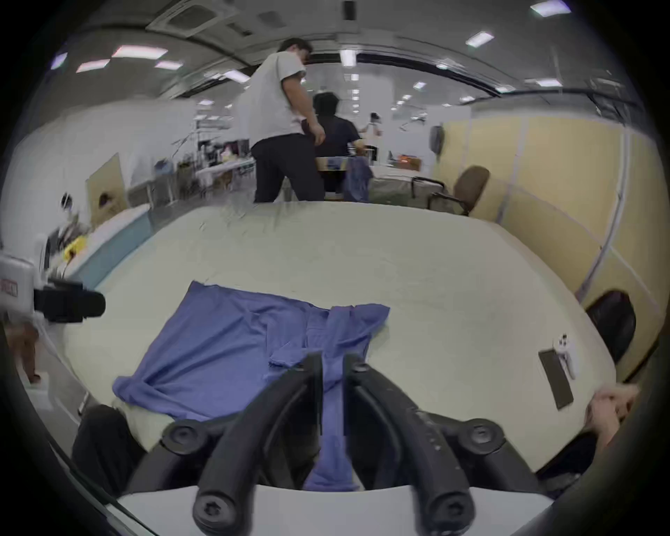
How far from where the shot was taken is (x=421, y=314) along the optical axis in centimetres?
40.2

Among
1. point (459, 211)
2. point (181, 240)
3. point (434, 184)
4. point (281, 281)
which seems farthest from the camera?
point (434, 184)

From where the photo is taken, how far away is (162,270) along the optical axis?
0.53 m

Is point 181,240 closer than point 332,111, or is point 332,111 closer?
point 181,240

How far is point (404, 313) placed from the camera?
406 millimetres

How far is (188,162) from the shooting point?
13.211 feet

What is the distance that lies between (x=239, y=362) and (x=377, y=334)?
0.26m

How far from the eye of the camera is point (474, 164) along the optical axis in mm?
1565

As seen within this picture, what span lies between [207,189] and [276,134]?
4.38m

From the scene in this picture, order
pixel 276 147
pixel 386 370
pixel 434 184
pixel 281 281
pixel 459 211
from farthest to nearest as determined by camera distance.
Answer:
pixel 434 184 → pixel 459 211 → pixel 276 147 → pixel 281 281 → pixel 386 370

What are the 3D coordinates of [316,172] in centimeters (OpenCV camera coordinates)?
(-10.9, -56.3, 106.9)

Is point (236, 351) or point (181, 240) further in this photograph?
point (181, 240)

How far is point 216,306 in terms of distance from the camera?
16.24 inches

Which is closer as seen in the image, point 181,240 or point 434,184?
point 181,240

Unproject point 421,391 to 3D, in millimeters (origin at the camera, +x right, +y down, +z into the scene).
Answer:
(141, 200, 264)

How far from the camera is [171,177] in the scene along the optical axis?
341.2 cm

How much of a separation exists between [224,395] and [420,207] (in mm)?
1633

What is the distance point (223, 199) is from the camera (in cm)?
328.0

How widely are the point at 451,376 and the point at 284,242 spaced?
0.61 metres

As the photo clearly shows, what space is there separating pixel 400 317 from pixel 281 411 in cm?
37.8

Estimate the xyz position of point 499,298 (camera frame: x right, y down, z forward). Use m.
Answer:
(0.458, 0.084, 0.423)

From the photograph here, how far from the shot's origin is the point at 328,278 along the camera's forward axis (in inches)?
19.87

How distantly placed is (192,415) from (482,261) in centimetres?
88.1
